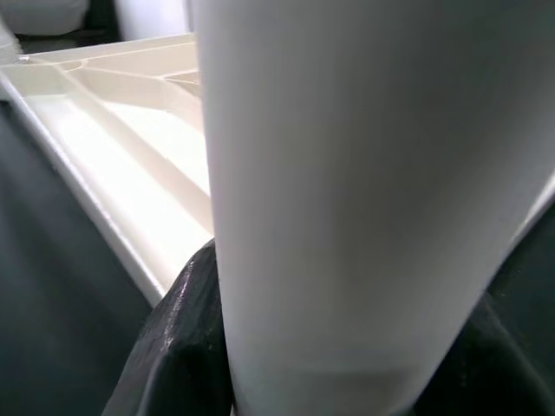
| depth at pixel (220, 316) (cm) | 6 |
| distance between pixel (229, 354) and pixel (410, 158) (cm) | 4 |
| spatial distance pixel (386, 64) to pixel (160, 315) (cm) | 5 |
| measured depth of pixel (386, 64) (cm) | 4 |
